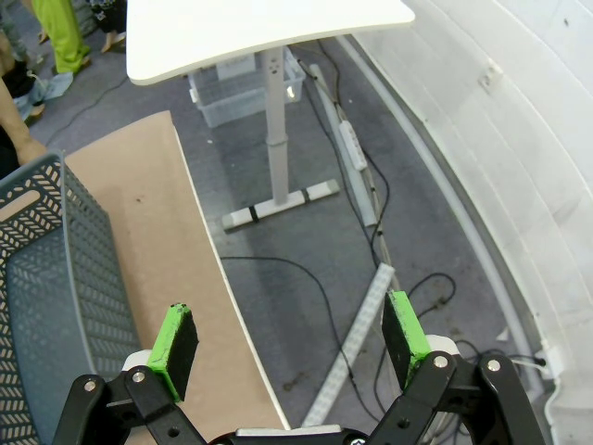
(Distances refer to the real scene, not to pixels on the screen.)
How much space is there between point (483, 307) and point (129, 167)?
1332 mm

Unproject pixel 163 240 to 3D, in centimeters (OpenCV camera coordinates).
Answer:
(-15.7, 1.0, 38.2)

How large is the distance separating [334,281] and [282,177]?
0.44 meters

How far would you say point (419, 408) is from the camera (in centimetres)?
7.4

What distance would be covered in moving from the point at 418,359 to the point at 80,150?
0.53 metres

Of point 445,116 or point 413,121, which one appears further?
point 413,121

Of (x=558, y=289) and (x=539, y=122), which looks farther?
(x=558, y=289)

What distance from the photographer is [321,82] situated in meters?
1.64

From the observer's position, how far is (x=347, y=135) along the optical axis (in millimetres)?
1466

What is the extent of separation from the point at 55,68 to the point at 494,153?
2.70m

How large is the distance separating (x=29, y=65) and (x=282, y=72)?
7.977 ft

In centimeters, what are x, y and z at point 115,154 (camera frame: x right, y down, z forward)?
(-26.0, -11.3, 43.1)

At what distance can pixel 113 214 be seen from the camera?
395 millimetres

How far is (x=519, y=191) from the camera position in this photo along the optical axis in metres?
1.02

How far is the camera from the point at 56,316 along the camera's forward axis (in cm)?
34.1

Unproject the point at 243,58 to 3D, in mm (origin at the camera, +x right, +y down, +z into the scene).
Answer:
(-275, -907, 1594)

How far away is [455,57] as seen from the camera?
1.07 metres

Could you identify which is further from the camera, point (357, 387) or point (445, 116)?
point (445, 116)

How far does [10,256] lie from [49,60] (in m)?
2.43

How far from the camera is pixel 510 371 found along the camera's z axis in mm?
81

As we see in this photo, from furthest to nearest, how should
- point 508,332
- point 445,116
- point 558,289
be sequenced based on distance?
point 445,116 → point 508,332 → point 558,289

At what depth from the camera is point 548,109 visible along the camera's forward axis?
75.8 cm

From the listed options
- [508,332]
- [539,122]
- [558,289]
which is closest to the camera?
[539,122]
